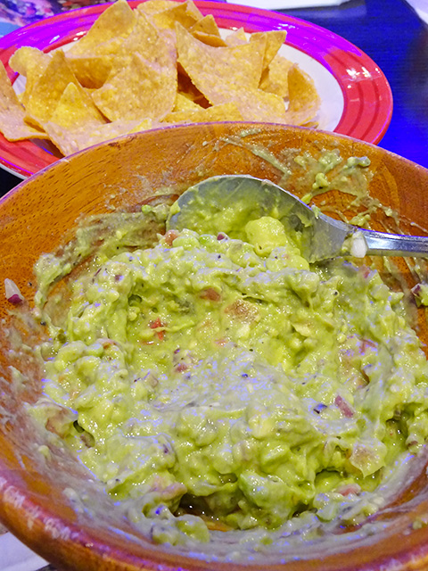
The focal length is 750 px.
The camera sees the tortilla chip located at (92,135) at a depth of 43.6 centimetres.
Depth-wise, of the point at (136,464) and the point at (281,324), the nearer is the point at (136,464).
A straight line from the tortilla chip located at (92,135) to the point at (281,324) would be 18.4 centimetres long.
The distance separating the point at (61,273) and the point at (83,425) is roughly 7.0 centimetres.
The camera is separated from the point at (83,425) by 28.9 centimetres.
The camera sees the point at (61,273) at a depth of 32.4 centimetres.
